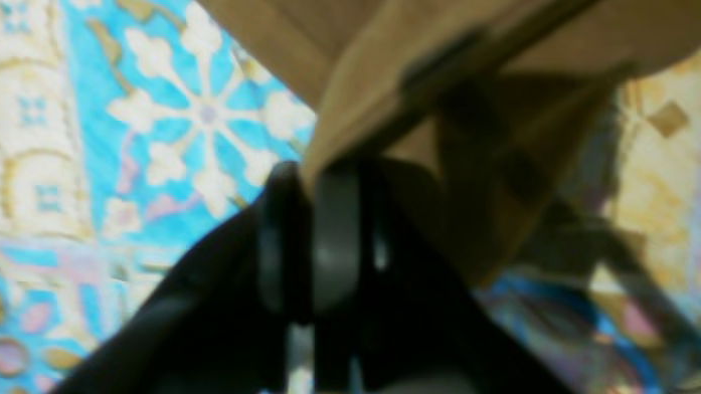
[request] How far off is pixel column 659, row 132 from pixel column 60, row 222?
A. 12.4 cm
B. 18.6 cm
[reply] B
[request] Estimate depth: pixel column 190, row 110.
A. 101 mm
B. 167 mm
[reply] B
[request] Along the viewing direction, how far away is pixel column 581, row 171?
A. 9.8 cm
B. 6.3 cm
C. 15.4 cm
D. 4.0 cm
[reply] C
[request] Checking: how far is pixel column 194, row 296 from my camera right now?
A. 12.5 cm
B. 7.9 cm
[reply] B
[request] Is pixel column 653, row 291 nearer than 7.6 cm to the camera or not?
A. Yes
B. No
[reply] B
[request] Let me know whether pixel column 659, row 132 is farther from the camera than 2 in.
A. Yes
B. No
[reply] A
